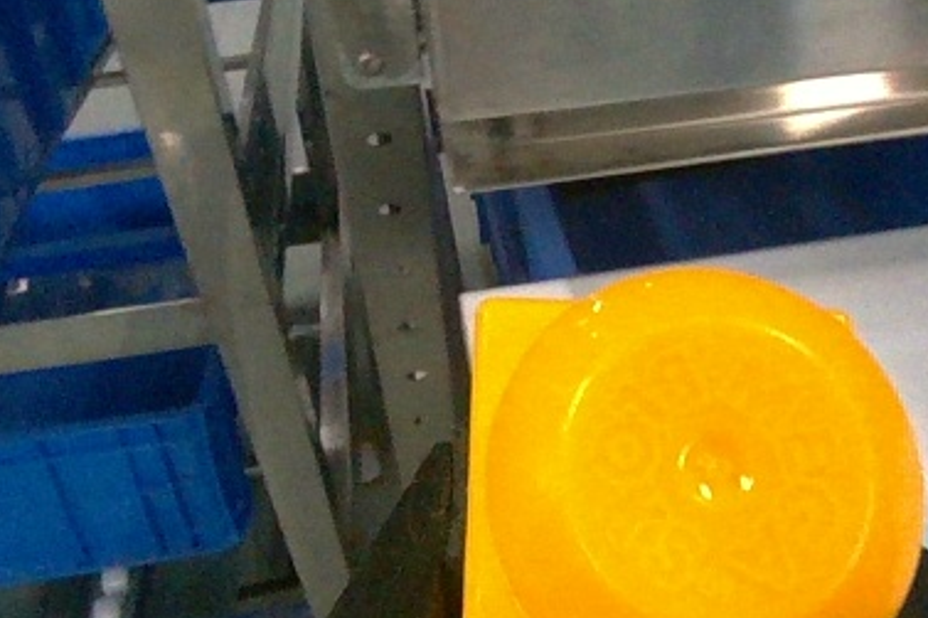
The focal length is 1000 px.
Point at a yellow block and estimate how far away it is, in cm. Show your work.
Location: (697, 496)
Endpoints: (466, 542), (913, 564)
Size in the image = sqrt((913 - 466)**2 + (564 - 542)**2) = 448 px
Physical size ~ 3.1 cm
Depth = focal length * physical size / size in the image = 1000 * 3.1 / 448 = 6.9 cm
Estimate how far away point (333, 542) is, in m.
0.722
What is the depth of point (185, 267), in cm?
58.5
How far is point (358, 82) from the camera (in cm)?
50.1
